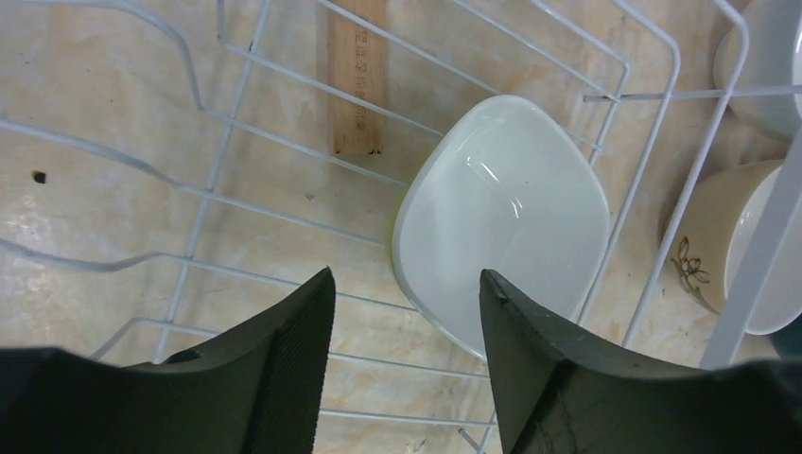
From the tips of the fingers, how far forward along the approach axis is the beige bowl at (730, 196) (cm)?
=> 9.4 cm
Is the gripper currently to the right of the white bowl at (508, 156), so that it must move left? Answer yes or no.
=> no
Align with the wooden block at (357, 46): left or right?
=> left
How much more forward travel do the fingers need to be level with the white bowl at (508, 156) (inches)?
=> 2.3 in
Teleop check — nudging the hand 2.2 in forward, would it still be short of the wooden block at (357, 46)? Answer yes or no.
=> yes
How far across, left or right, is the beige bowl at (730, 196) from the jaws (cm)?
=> right by 19.8 cm
